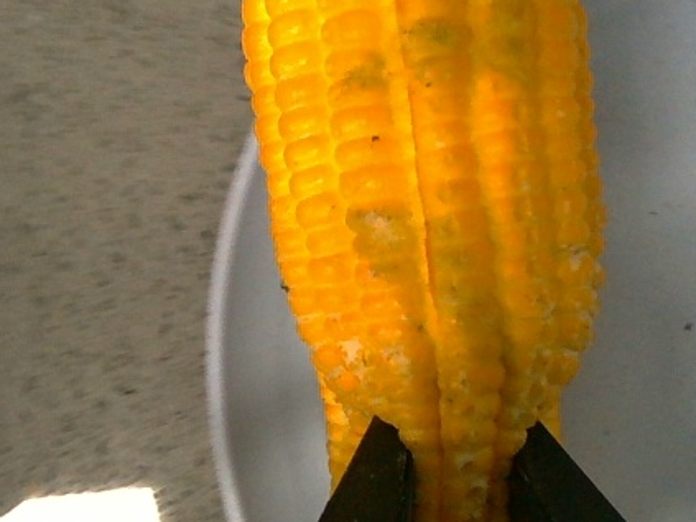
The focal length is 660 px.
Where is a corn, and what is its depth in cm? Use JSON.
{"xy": [417, 74], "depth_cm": 7.9}
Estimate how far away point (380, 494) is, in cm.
7.5
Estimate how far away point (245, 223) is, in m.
0.135
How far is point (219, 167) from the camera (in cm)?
16.8
